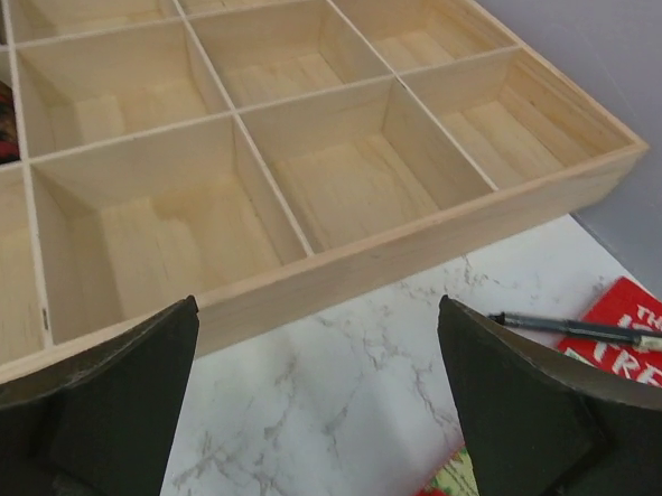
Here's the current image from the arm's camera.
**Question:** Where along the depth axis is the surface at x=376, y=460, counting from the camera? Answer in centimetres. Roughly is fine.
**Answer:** ~20 centimetres.

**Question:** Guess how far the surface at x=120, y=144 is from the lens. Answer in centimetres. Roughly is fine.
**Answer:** ~23 centimetres.

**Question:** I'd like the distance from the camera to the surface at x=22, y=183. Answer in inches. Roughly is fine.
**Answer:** ~9 inches.

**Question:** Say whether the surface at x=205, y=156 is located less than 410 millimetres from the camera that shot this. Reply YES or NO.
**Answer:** YES.

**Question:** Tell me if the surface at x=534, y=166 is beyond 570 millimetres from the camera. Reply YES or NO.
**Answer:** NO.

